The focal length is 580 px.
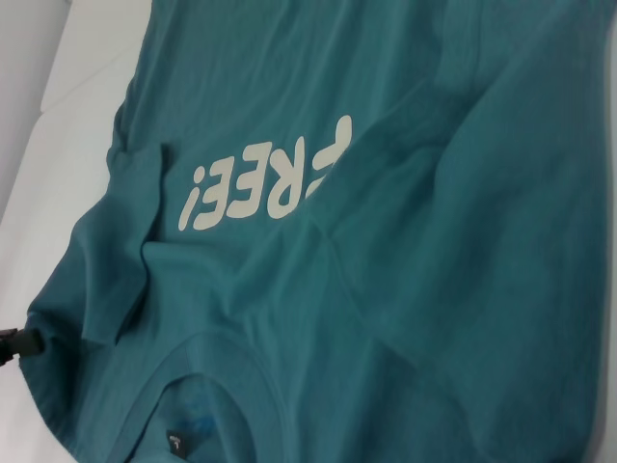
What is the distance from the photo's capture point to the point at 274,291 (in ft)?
1.100

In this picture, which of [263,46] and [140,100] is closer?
[263,46]

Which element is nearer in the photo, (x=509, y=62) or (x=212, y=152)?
(x=509, y=62)

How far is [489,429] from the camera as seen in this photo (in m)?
0.217

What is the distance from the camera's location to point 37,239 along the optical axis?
0.709 meters

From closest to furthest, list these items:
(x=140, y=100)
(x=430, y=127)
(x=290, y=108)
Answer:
(x=430, y=127) → (x=290, y=108) → (x=140, y=100)

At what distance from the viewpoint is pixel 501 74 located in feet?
0.826

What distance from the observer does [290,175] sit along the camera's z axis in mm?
362

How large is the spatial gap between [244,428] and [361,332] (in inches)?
3.81

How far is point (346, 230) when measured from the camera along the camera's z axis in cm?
28.7

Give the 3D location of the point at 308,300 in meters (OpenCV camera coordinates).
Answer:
(-0.003, 0.035, 0.308)

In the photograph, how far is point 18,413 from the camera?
22.48 inches

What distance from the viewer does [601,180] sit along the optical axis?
0.219 meters

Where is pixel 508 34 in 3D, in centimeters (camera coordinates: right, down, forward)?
(8.7, -8.9, 26.4)

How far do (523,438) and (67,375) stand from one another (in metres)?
0.408

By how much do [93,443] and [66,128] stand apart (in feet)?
1.517

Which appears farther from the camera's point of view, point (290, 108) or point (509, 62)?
point (290, 108)

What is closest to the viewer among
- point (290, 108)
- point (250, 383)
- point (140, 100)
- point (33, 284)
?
point (250, 383)

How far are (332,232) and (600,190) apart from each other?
12.4cm

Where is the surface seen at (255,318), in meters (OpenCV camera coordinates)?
(-0.034, 0.050, 0.341)

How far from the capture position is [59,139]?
2.515ft

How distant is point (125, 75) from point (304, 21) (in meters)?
0.319

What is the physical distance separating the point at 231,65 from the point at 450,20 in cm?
21.9
